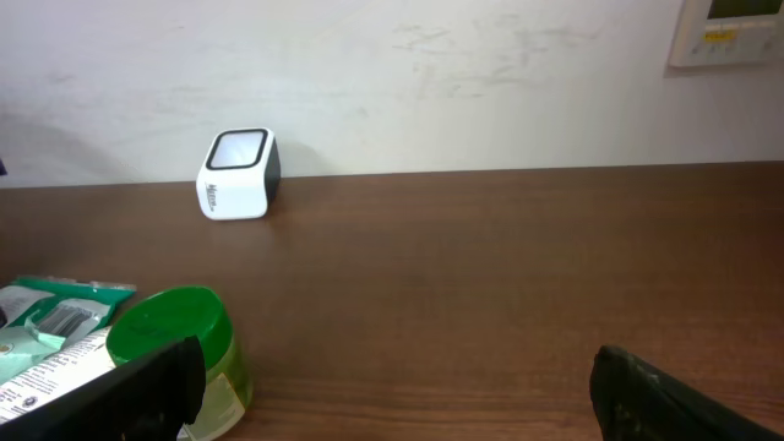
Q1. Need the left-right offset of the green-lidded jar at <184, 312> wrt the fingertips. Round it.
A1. I need to move sideways to line up with the green-lidded jar at <184, 312>, and the move is 0.13m left.

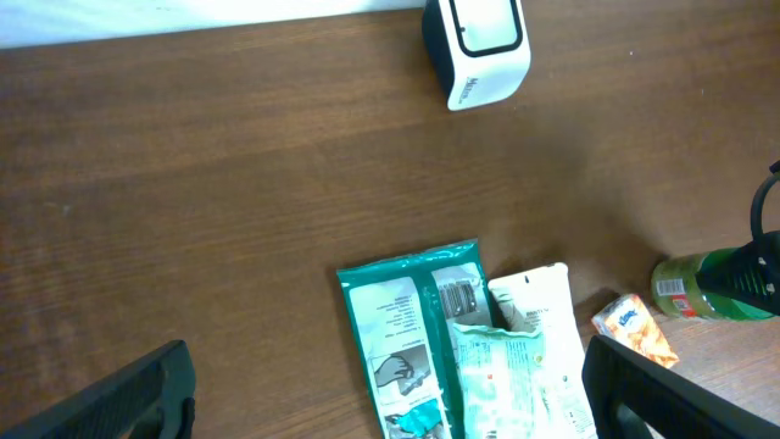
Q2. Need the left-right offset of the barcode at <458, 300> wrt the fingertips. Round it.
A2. I need to move sideways to line up with the barcode at <458, 300>, and the move is 0.06m right.

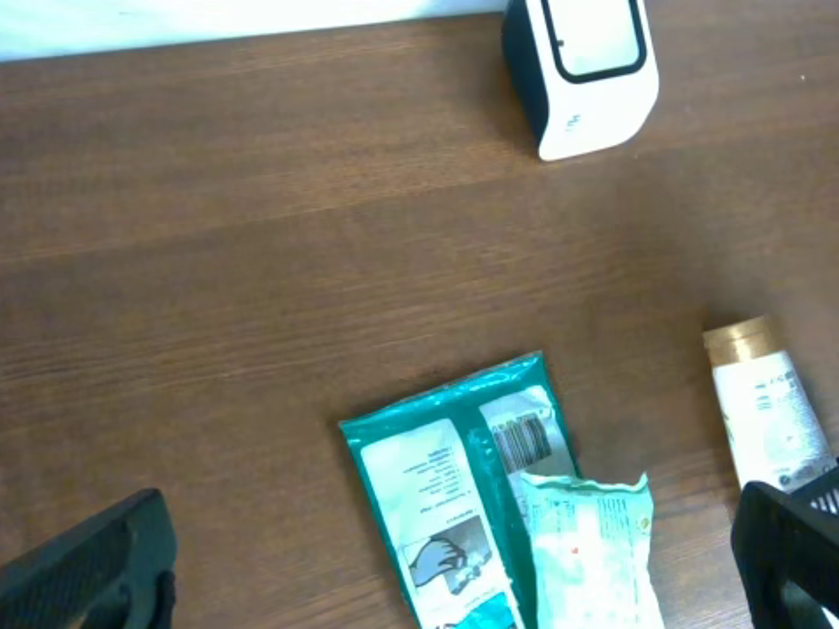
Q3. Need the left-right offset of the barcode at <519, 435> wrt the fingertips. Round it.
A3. I need to move sideways to line up with the barcode at <519, 435>, and the move is 0.04m right.

